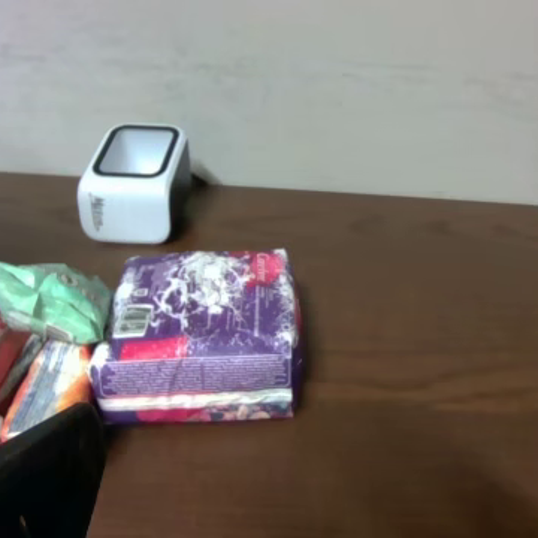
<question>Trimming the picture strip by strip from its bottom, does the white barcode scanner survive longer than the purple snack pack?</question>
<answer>Yes.</answer>
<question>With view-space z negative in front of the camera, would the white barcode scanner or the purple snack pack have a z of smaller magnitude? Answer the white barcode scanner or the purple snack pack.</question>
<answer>The purple snack pack.</answer>
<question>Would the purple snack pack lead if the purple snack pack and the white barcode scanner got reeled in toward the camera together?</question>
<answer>Yes.</answer>
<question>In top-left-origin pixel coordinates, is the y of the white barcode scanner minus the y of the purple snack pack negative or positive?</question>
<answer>Negative.</answer>
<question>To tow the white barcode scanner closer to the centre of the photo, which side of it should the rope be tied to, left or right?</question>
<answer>Right.</answer>
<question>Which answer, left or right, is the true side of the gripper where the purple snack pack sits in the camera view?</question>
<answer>Left.</answer>
